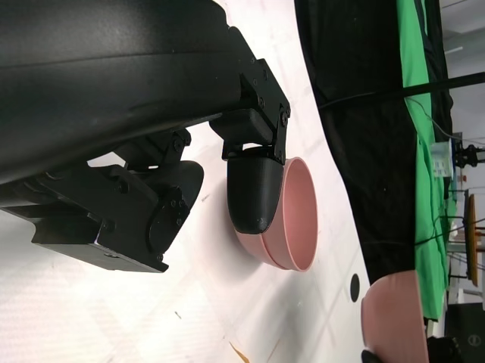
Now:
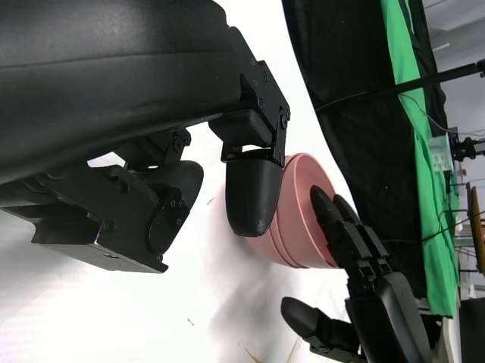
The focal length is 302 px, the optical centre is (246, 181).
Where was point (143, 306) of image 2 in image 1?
[132, 298]
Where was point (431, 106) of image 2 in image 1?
[437, 110]
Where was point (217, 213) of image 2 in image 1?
[211, 210]
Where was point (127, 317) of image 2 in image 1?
[116, 308]
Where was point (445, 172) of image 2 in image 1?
[444, 178]
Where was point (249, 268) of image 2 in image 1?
[240, 265]
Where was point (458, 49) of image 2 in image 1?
[471, 53]
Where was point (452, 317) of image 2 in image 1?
[437, 320]
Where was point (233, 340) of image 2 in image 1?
[219, 334]
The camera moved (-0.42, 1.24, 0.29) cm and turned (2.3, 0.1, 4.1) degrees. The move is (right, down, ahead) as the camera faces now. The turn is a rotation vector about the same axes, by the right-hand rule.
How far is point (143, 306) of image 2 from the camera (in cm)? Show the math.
Match in image 1: (132, 298)
Lens distortion: small
Without the rotation = (132, 298) rotated by (-2.3, -0.1, -4.1) degrees = (139, 320)
Disparity in y = 320 − 306 = 14 px
Pixels from centre = 320 − 181 = 139 px
Depth = (focal length × move down − pixels from centre × move ahead) / disparity = (302 × 1.24 − 139 × 0.29) / 14 = (374.48 − 40.31) / 14 = 334.17 / 14 = 23.9 cm
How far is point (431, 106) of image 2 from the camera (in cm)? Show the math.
Match in image 1: (437, 110)
Lens distortion: small
Without the rotation = (437, 110) rotated by (-2.3, -0.1, -4.1) degrees = (429, 109)
Disparity in y = 109 − 106 = 3 px, too small to triangulate
Depth ≈ 109.5 cm
